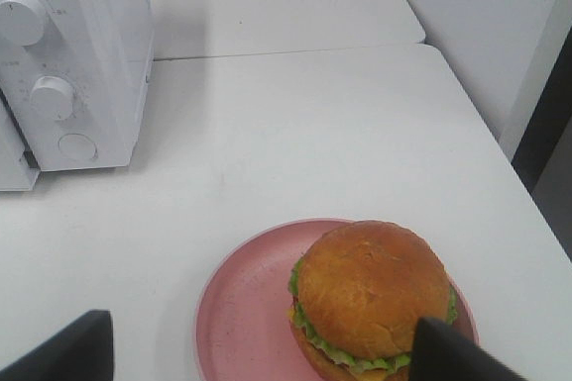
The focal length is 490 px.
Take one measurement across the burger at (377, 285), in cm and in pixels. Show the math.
True size ≈ 12.1 cm
Opposite edges: (316, 371), (415, 235)
Size in the image = √((415 − 316)² + (371 − 235)²) = 168 px
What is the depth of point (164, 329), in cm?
40.9
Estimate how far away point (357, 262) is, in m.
0.322
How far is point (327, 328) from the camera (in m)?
0.323
